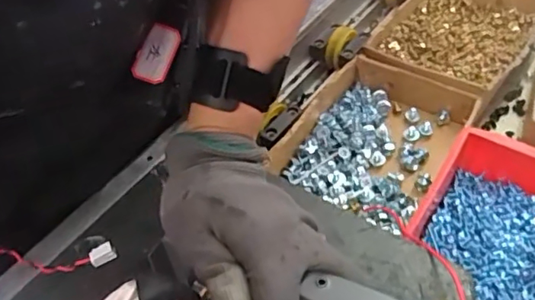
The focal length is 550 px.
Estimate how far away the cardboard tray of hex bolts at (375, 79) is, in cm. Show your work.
Edge pixels: (269, 156), (480, 102)
Physical size: about 22.0 cm
Size in pixels = sqrt((480 - 269)^2 + (156 - 102)^2) = 218 px
Distance = focal length * physical size / size in pixels = 550 * 22.0 / 218 = 55.5 cm
